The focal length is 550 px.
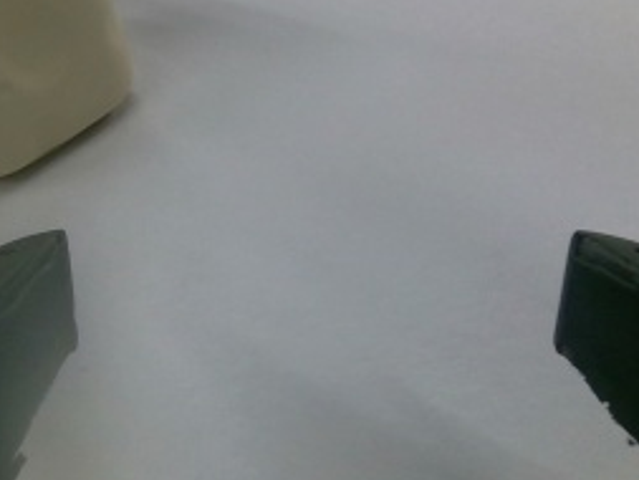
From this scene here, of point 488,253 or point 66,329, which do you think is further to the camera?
point 488,253

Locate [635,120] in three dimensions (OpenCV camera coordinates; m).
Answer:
(0.109, -0.042, 0.200)

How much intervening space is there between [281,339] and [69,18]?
0.125 meters

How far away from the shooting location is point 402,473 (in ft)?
0.417

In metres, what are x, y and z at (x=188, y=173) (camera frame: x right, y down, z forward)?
(-0.047, -0.024, 0.191)

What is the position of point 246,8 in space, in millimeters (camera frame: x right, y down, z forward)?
(-36, -114, 263)

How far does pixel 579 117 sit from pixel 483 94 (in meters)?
0.034

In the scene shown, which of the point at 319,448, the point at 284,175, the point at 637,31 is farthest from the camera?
the point at 637,31

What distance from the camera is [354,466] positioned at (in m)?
0.129

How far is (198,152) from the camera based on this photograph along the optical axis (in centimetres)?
19.8

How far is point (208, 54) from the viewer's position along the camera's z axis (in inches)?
9.39

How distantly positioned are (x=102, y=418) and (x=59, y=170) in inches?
3.95

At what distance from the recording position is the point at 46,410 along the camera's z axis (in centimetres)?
13.6

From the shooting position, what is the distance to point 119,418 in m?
0.136

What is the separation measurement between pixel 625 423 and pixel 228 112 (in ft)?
0.552

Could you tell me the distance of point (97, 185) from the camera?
188mm

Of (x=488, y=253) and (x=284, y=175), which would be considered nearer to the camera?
(x=488, y=253)

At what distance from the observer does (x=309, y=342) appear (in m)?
0.148

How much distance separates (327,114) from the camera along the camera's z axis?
0.208 metres

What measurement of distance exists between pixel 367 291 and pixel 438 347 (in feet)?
0.080

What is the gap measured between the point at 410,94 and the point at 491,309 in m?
0.097

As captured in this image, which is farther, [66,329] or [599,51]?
[599,51]

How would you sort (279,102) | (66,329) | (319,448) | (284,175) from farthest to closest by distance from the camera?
1. (279,102)
2. (284,175)
3. (319,448)
4. (66,329)
